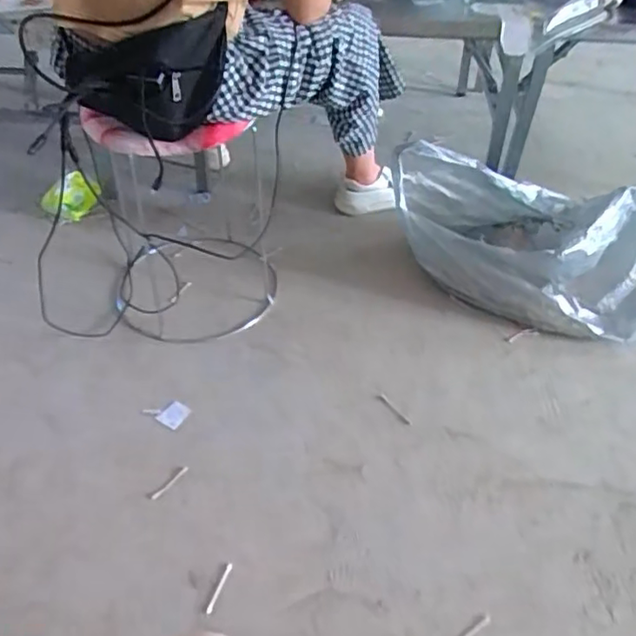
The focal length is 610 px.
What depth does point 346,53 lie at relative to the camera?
1.10m

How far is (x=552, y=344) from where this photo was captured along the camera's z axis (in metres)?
1.21

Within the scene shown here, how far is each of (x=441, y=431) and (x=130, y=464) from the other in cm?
52.9

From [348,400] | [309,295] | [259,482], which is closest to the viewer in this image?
[259,482]

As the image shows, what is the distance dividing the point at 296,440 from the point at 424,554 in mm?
263

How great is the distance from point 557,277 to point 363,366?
401 mm

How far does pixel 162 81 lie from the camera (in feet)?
2.66

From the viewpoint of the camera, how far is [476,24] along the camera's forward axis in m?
1.23

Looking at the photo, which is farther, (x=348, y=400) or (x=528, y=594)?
(x=348, y=400)

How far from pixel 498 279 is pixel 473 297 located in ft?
0.30

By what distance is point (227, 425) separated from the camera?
106.1 cm

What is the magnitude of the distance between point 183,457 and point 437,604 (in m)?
0.44

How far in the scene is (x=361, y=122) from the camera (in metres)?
1.28

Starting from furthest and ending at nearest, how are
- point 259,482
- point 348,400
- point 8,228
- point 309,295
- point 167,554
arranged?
1. point 8,228
2. point 309,295
3. point 348,400
4. point 259,482
5. point 167,554

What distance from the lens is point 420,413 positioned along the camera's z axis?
3.632ft

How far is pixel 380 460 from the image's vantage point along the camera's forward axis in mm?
1038

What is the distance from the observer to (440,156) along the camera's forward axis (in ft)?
3.95

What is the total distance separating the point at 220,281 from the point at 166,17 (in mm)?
648

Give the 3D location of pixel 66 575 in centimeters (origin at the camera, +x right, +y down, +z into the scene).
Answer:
(-36.0, 36.8, 87.5)

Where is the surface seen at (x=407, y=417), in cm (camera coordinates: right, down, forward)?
(15.8, 17.5, 110.2)

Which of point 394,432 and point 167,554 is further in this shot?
point 394,432

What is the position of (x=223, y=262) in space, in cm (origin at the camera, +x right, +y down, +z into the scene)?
(-21.3, -12.5, 136.0)
